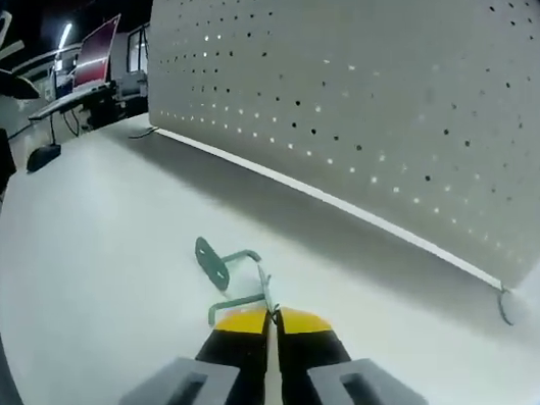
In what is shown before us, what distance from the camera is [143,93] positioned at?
7.568 ft

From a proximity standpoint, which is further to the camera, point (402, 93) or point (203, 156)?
point (203, 156)

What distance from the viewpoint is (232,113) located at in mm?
270

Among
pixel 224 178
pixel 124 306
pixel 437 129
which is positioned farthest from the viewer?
pixel 224 178

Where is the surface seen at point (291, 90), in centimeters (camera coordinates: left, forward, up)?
(-2.3, 21.2, 12.2)

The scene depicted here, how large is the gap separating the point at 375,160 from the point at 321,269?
120mm

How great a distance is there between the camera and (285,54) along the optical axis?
7.64 inches

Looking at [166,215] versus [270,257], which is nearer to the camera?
[270,257]

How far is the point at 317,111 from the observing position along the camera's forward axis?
0.21 meters

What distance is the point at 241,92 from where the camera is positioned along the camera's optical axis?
24.9 cm

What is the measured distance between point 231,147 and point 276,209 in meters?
0.13

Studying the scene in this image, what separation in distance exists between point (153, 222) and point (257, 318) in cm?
14.9

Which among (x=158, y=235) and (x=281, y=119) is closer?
(x=158, y=235)

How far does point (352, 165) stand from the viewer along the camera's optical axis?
0.21 meters

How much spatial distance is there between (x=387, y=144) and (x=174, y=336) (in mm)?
237

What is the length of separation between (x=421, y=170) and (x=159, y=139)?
0.41m

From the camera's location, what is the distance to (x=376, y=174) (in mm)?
203

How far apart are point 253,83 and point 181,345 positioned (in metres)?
0.27

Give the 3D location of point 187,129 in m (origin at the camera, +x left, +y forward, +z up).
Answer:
(0.141, 0.336, 0.126)

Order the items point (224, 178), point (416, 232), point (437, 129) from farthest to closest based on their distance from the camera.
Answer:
point (224, 178) > point (416, 232) > point (437, 129)

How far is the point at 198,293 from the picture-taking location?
0.453ft

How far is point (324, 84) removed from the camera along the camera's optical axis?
0.19 metres

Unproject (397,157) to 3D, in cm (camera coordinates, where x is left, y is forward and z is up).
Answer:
(-12.5, 18.2, 4.5)
